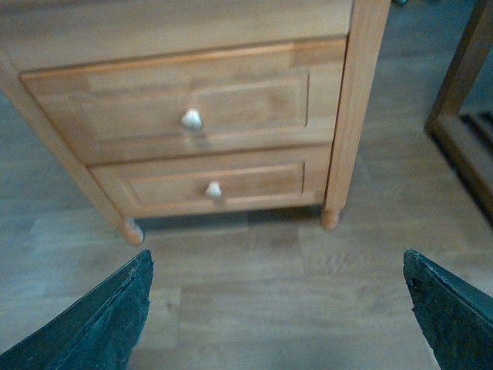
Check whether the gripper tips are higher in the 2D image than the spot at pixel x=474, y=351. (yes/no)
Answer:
yes
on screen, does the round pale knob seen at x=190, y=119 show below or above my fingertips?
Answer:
above
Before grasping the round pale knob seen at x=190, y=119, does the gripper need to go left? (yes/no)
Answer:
yes
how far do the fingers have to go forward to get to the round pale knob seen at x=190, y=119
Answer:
30.5 cm
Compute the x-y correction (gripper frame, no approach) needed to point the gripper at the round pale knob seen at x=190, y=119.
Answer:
left 8.1 cm and down 5.0 cm
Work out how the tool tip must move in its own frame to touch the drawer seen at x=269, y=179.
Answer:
right 2.8 cm, down 17.2 cm and forward 37.3 cm
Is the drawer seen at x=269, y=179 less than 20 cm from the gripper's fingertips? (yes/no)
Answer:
no
